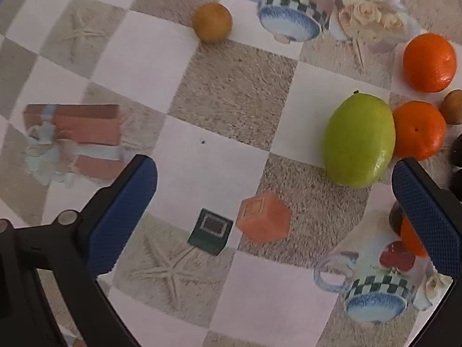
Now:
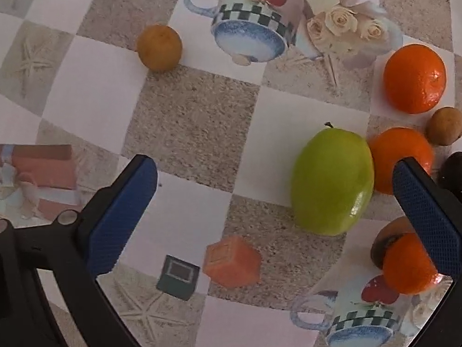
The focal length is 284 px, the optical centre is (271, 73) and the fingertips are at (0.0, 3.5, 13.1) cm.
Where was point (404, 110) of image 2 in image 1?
[420, 89]
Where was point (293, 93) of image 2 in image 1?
[325, 69]
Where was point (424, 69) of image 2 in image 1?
[438, 53]
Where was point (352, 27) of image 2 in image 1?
[377, 18]
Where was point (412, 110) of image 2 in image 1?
[428, 89]
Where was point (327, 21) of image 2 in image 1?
[356, 11]
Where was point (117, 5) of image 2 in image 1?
out of view
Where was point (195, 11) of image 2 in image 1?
out of view
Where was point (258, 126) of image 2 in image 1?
[295, 94]
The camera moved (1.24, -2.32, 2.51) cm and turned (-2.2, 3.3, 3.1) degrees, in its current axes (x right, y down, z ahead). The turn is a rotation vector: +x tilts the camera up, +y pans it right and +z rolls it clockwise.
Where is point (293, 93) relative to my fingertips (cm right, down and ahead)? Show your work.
Same point in image 1: (325, 69)
Lens distortion: small
Corrected for the turn = (325, 69) rotated by (2.2, -3.3, -3.1) degrees = (308, 56)
Disparity in y = 56 - 93 = -37 px
Pixels from centre = 56 - 73 = -17 px
Depth = (focal length * move down - pixels from centre * move ahead) / disparity = (284 * (-2.32) - (-17) * 2.51) / (-37) = (-658.88 - (-42.67)) / (-37) = -616.21 / (-37) = 16.7 cm
Right of the camera = (x - centre x) * depth / focal length = (293 - 271) * 16.7 / 284 = 1.3 cm
Down from the camera = (y - centre y) * depth / focal length = (93 - 73) * 16.7 / 284 = 1.2 cm
Offset = (right, down, depth) - fingertips = (1.3, 1.2, 16.7) - (0.0, 3.5, 13.1) = (1.3, -2.3, 3.6) cm
If I closed now, would that point be between the fingertips? no
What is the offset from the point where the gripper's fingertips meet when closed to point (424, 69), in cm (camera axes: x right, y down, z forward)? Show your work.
Same point in image 1: (438, 53)
Lens distortion: too large to triangulate
Depth ~ 13.9 cm
Right of the camera ~ 8.3 cm
Down from the camera ~ -0.2 cm
Offset = (right, down, depth) - fingertips = (8.3, -0.2, 13.9) - (0.0, 3.5, 13.1) = (8.3, -3.7, 0.8) cm
If I closed now, would that point be between the fingertips? no
